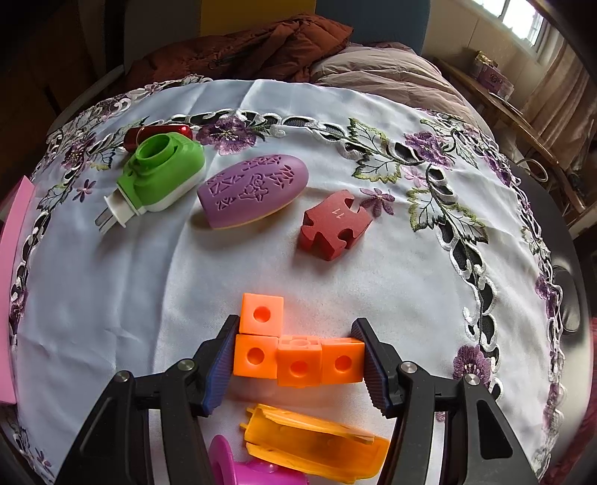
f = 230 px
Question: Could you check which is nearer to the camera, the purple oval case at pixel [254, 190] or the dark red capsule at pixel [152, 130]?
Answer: purple oval case

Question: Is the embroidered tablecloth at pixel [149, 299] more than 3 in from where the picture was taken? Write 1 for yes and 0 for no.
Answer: 1

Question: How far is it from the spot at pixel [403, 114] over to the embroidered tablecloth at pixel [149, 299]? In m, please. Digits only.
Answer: 0.327

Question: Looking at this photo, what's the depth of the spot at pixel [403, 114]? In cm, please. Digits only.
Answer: 22.7

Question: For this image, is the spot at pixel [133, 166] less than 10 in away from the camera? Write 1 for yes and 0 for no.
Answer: 1

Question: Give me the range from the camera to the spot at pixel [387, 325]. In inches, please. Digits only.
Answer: 4.9

